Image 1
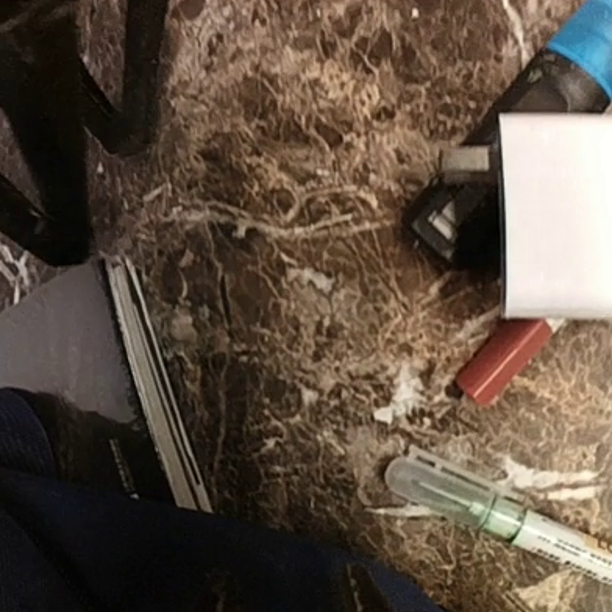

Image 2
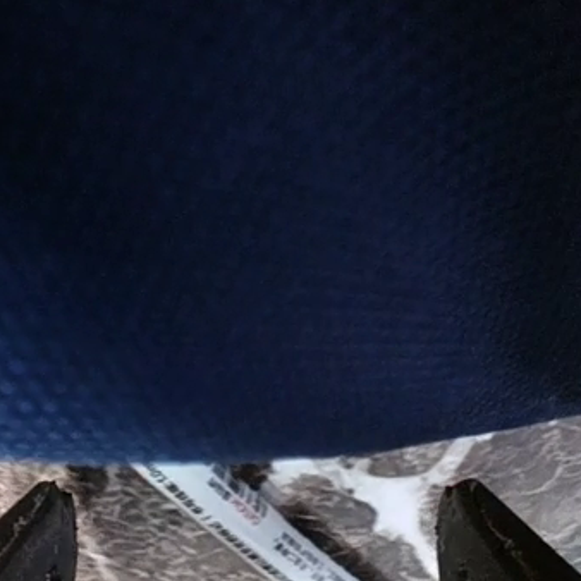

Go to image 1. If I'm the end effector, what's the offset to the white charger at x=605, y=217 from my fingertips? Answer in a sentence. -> Go 2.8 inches to the right, 2.5 inches up and 1.7 inches forward.
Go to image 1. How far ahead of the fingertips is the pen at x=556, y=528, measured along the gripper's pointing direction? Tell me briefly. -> Around 1.2 inches forward.
